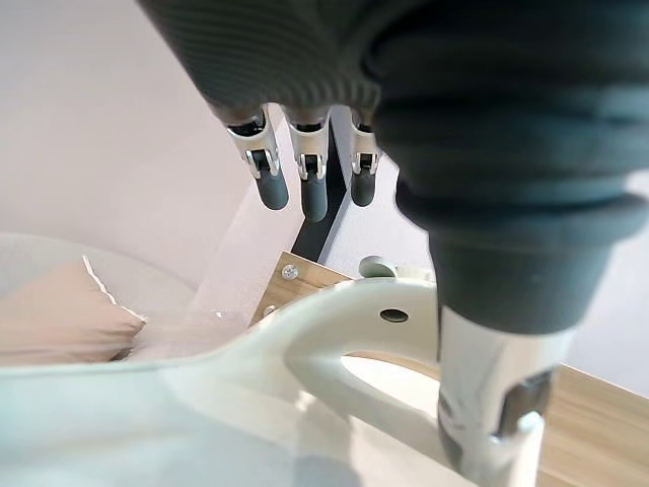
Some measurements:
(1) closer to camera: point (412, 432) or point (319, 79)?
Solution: point (319, 79)
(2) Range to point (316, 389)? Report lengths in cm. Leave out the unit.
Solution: 13.2
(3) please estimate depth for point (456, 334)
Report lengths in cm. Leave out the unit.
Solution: 6.3
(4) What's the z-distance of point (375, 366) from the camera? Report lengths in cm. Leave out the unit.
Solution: 16.3
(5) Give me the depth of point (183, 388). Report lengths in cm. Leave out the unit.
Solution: 11.2
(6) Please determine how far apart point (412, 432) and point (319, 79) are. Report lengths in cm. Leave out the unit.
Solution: 13.7
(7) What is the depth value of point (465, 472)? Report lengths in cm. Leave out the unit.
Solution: 8.1
